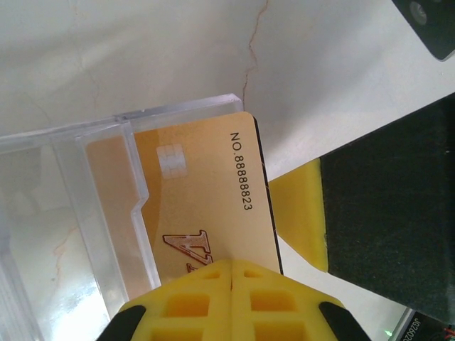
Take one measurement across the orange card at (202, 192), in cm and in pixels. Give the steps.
True size ≈ 3.8 cm
Opposite edges: (145, 202), (267, 181)
Apparent size = √((267 - 145)² + (202 - 181)²) = 124 px
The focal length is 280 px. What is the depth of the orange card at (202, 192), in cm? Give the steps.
Distance from the camera = focal length · true size / apparent size = 280 · 3.8 / 124 = 8.6 cm
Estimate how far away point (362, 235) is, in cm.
8.1
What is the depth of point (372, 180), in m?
0.079
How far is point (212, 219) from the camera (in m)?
0.087
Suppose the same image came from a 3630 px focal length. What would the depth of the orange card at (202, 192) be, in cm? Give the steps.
Distance from the camera = focal length · true size / apparent size = 3630 · 3.8 / 124 = 111.2 cm
